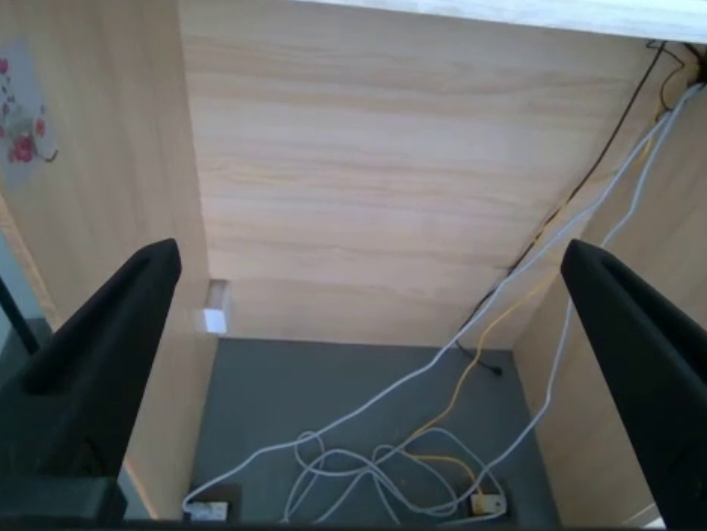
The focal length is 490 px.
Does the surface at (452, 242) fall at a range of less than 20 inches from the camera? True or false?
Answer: false
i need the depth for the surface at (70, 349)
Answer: 3.6 inches
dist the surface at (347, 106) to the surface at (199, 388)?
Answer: 23.9 inches
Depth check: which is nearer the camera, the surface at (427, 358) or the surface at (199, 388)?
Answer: the surface at (199, 388)
